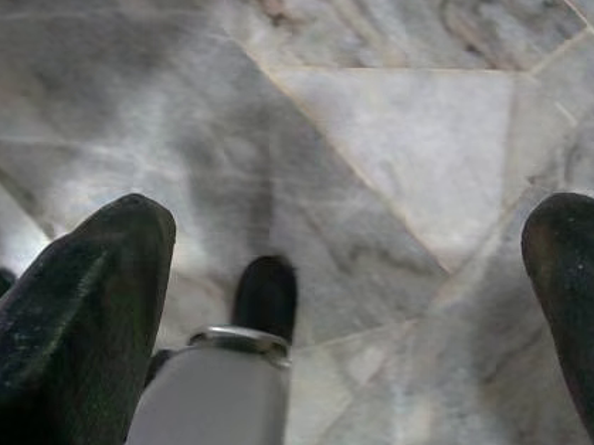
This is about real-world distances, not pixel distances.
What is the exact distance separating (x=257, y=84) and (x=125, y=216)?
57.5cm

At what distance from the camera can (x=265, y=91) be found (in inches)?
25.53

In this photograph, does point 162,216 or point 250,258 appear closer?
point 162,216

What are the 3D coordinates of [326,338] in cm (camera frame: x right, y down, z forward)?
(3.4, 13.0, 64.6)

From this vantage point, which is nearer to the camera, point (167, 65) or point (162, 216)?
point (162, 216)

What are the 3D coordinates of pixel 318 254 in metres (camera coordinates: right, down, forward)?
(0.024, 0.036, 0.647)

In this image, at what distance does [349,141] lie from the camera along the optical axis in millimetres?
647

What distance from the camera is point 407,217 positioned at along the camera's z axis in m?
0.646

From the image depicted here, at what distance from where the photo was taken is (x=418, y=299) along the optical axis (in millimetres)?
645

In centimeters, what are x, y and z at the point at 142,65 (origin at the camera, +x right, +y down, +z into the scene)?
(-17.4, -17.7, 65.0)

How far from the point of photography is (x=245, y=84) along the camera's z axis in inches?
25.54

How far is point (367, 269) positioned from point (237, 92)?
0.249 metres

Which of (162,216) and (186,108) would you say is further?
(186,108)

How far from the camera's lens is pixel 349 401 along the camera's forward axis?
2.115 feet

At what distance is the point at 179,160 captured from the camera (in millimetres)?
648

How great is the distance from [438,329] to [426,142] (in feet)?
0.694

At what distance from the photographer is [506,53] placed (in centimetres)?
64.9

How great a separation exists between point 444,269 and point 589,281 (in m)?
0.586

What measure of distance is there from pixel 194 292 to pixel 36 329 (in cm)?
59.5

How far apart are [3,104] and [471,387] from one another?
614 millimetres

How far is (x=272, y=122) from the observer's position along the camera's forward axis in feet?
2.126
